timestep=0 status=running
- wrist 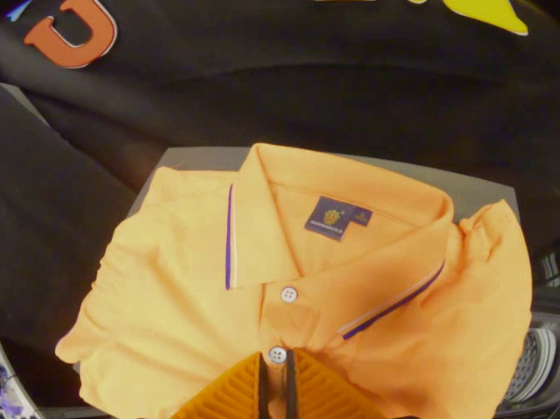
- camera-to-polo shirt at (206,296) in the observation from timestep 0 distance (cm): 15.8
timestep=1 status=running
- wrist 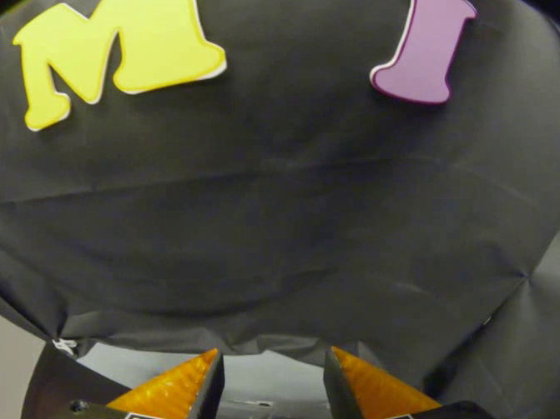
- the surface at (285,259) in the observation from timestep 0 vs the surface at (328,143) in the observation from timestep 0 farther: surface at (328,143) in the observation from timestep 0
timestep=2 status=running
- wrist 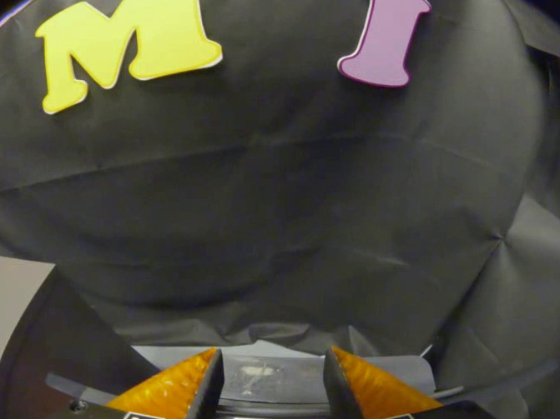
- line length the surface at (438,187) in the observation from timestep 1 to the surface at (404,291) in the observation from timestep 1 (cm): 30.5
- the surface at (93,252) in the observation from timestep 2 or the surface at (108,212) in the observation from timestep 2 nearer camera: surface at (108,212) in the observation from timestep 2
